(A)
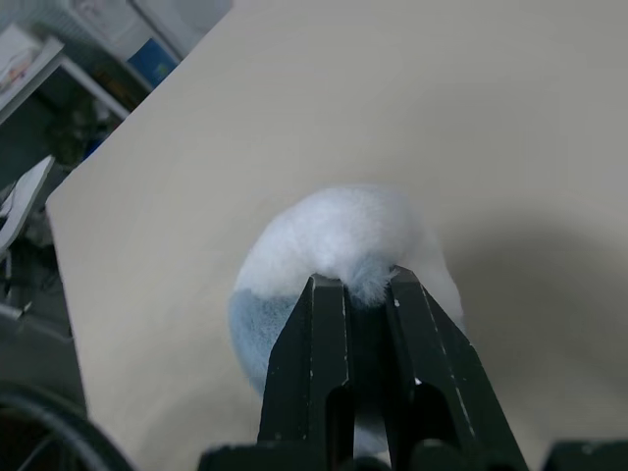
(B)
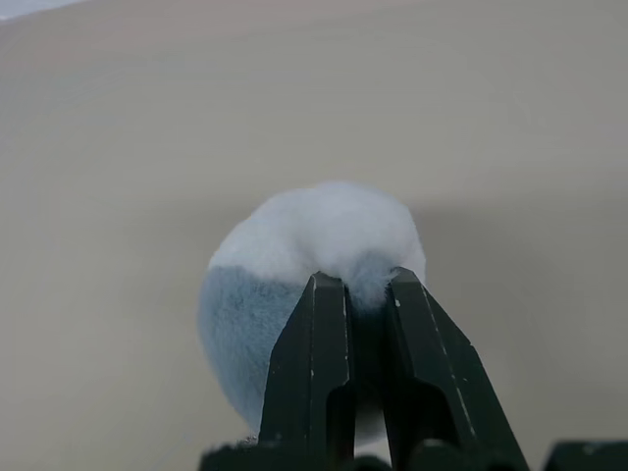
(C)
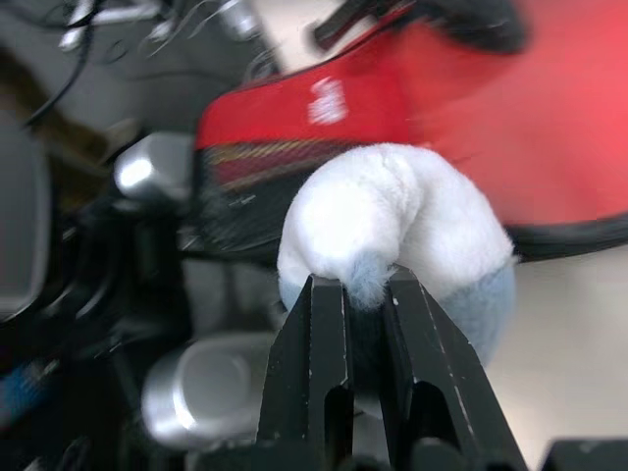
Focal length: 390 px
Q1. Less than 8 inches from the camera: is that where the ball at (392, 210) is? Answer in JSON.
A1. {"answer": true}

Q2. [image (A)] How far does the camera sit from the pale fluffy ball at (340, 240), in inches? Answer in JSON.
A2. {"answer_in": 3.5}

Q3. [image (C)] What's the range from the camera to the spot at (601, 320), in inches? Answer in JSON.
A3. {"answer_in": 6.7}

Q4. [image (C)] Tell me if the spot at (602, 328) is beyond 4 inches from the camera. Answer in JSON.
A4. {"answer": true}

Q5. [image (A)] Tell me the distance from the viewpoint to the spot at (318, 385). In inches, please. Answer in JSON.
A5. {"answer_in": 2.4}

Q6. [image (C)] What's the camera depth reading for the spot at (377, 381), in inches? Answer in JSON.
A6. {"answer_in": 3.2}

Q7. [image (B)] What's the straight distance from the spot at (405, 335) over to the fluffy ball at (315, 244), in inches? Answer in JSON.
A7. {"answer_in": 1.3}

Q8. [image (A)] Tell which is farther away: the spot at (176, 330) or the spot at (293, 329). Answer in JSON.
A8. {"answer": "spot at (176, 330)"}

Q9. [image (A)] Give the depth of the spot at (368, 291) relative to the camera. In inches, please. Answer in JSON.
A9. {"answer_in": 3.2}

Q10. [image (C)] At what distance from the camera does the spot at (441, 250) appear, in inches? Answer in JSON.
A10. {"answer_in": 4.0}

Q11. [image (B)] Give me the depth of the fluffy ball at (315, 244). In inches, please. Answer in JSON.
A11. {"answer_in": 3.7}

